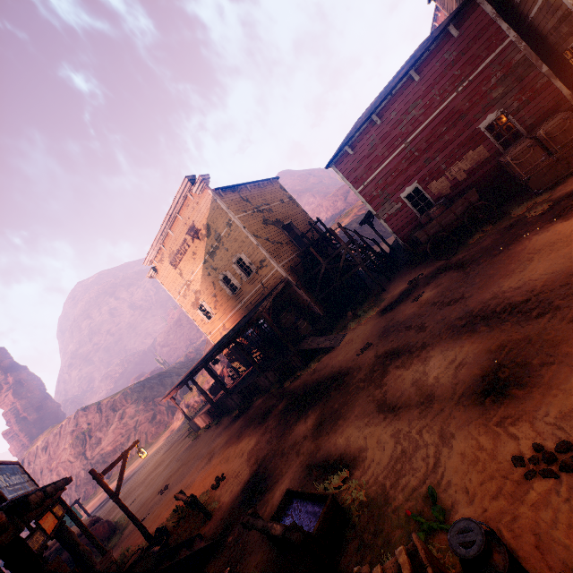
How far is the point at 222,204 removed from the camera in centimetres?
1742

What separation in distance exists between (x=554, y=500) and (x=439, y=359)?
3.72 metres

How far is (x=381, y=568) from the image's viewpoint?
2537 mm

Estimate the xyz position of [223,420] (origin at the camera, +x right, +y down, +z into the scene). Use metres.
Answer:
(-4.09, 8.67, 18.56)

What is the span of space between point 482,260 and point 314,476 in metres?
8.25

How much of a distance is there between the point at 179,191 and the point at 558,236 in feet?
59.6

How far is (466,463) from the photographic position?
4.03 metres

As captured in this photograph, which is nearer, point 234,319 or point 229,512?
point 229,512

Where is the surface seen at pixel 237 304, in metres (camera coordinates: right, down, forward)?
(-3.46, 1.30, 20.30)

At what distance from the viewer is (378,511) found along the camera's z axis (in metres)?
4.43

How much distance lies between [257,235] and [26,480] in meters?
14.3

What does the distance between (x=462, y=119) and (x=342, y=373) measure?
11.8 metres

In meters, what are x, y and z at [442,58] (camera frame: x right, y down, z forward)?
(6.42, -9.36, 11.77)

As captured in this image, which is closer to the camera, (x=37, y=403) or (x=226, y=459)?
(x=226, y=459)

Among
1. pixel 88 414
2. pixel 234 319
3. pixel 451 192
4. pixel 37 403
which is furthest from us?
pixel 37 403

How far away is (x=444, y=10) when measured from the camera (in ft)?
56.7

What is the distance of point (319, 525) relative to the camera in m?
4.37

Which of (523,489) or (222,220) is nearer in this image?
(523,489)

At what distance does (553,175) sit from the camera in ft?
33.1

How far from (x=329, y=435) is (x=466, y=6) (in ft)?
52.2

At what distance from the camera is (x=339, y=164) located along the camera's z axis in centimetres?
1527

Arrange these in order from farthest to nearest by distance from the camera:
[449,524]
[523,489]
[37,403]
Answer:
[37,403] → [449,524] → [523,489]

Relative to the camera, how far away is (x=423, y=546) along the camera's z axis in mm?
2504
